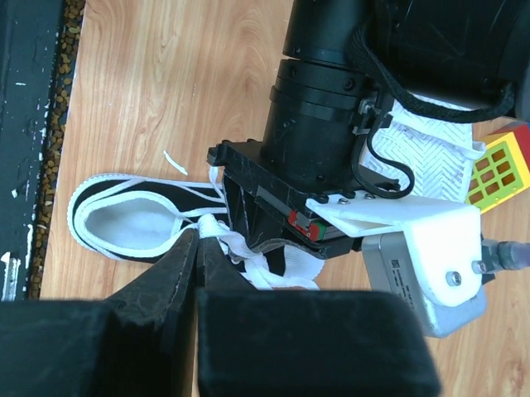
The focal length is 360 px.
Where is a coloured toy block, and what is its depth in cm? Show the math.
Location: (517, 161)
Edge pixels: (489, 136), (521, 191)
Apparent size = √((521 − 489)² + (191 − 136)²) = 64 px
Actual size ≈ 6.8 cm
Distance from the camera = focal length × actual size / apparent size = 360 × 6.8 / 64 = 38.2 cm
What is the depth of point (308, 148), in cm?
18.4
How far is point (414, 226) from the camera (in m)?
0.131
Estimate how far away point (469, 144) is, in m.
0.318
